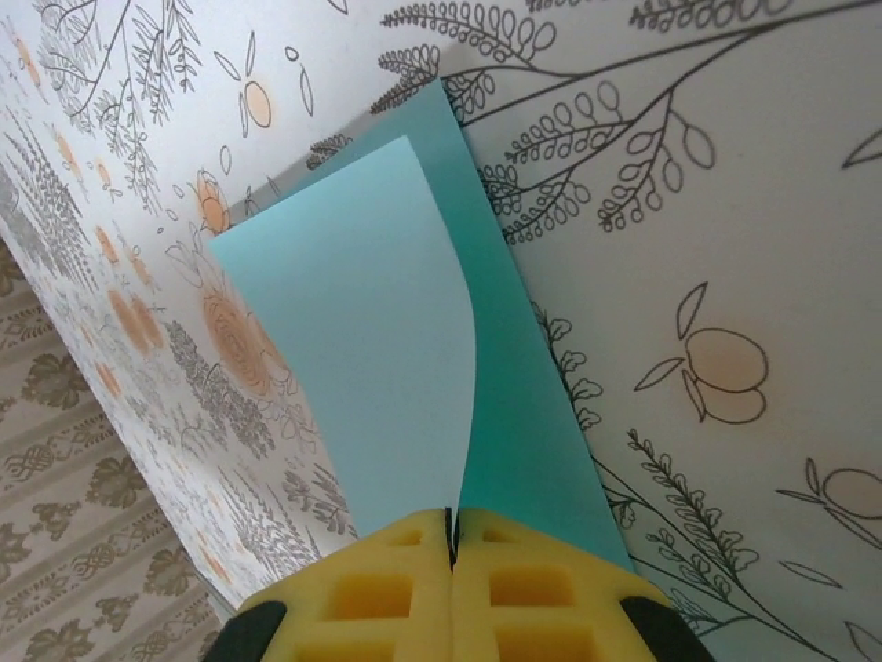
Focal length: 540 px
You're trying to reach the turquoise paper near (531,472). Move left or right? Right.
